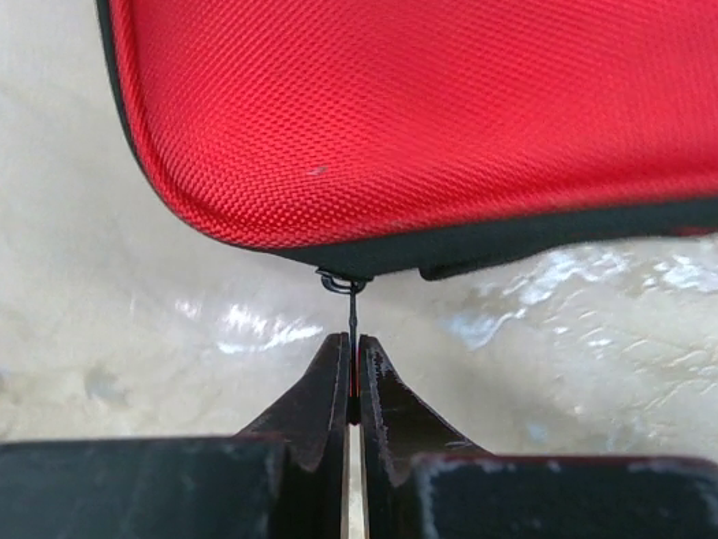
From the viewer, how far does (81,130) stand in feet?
0.758

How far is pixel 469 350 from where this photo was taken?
0.690 feet

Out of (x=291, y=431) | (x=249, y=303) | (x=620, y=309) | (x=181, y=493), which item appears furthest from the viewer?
(x=249, y=303)

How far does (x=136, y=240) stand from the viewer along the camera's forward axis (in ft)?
0.754

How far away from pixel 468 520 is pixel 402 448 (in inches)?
1.73

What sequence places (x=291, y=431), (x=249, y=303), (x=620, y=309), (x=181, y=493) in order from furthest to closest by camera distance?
(x=249, y=303) > (x=620, y=309) > (x=291, y=431) > (x=181, y=493)

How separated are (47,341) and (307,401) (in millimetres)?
195

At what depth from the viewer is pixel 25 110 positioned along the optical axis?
235mm

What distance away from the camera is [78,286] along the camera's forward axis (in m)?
0.235

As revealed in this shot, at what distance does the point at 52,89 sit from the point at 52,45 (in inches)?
0.72

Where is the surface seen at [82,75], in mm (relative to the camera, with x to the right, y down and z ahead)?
(-118, -82, 229)

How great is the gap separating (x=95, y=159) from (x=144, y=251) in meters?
0.045

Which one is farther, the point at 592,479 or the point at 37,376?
the point at 37,376

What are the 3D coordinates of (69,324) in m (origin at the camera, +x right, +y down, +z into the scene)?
(-0.129, 0.025, 0.237)

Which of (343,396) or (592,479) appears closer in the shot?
(592,479)

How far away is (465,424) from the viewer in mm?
212

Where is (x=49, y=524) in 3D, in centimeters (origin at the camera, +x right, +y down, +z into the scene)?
(-1.8, 1.5, 3.1)

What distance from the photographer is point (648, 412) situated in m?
0.201

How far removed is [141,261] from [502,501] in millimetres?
224

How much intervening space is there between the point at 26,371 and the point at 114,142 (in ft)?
0.365

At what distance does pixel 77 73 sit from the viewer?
23.0 cm

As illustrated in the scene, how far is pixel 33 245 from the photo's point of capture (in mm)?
238

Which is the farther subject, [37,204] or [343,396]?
[37,204]
